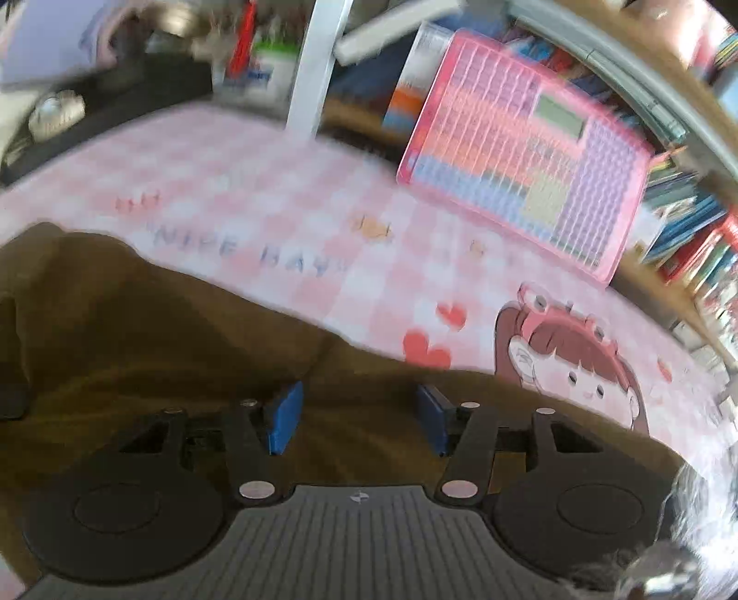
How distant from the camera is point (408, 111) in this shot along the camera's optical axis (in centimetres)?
37.5

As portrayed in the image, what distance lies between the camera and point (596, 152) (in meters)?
0.32

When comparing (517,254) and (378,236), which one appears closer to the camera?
(378,236)

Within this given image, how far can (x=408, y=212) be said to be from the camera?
334 mm

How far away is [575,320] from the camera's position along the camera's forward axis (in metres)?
0.30

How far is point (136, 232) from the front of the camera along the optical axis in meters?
0.21

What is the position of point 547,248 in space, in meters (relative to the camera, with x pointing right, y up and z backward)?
(0.230, 0.072, -0.367)

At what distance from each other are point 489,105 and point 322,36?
0.21m

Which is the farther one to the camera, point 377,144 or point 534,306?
point 377,144

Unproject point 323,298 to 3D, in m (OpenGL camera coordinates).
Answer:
(-0.022, 0.006, -0.221)

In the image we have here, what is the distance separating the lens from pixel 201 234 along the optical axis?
23.0 cm

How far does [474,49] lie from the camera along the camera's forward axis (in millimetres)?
304

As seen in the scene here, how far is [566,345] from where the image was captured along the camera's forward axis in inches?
10.42

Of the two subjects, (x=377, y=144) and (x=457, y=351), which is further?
(x=377, y=144)

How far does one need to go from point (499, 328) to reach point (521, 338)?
0.073ft

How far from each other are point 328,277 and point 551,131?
1.076 feet

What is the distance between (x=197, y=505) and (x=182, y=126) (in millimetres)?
450

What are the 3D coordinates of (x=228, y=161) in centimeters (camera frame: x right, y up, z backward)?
(-13.2, 15.0, -31.4)

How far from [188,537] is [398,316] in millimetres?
198

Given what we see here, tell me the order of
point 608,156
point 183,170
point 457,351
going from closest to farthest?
1. point 457,351
2. point 183,170
3. point 608,156

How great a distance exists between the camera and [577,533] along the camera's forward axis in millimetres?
40

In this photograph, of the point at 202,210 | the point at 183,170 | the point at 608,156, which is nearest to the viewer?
the point at 202,210

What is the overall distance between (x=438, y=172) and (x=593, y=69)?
10.21 inches
